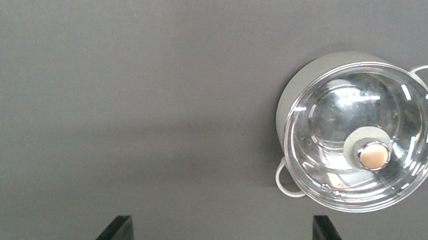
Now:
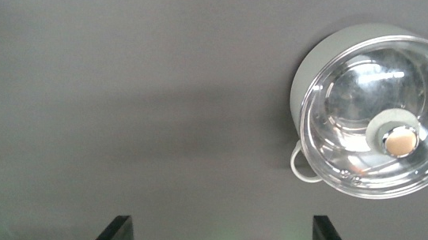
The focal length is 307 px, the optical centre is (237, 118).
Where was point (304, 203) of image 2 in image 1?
[290, 221]
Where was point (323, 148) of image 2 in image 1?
[305, 164]
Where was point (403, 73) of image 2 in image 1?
[378, 97]
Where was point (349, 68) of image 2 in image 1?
[329, 91]
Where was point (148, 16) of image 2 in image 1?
[146, 41]
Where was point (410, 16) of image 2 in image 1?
[384, 47]
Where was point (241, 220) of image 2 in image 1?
[229, 238]
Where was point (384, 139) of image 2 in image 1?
[359, 153]
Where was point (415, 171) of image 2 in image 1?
[391, 187]
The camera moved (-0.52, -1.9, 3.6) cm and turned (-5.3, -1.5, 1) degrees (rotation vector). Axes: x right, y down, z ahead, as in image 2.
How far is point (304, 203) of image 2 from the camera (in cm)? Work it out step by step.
Same point in image 1: (290, 221)
Lens distortion: small
With the camera's turn undone = (290, 221) rotated by (5.3, 1.5, -1) degrees = (298, 190)
Shift in y = 190 − 203 = -13 px
Pixels from centre = 190 − 118 = 72 px
Depth = (focal length × move down − pixels from centre × move ahead) / shift = (307 × (-1.9) − 72 × 3.6) / (-13) = (-583.3 − 259.2) / (-13) = -842.5 / (-13) = 64.8 cm
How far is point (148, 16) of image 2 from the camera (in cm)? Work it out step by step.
Same point in image 1: (146, 41)
Lens distortion: small
With the camera's turn undone = (146, 41) rotated by (5.3, 1.5, -1) degrees = (151, 12)
Shift in y = 12 − 16 = -4 px, too small to triangulate
Depth ≈ 53.0 cm
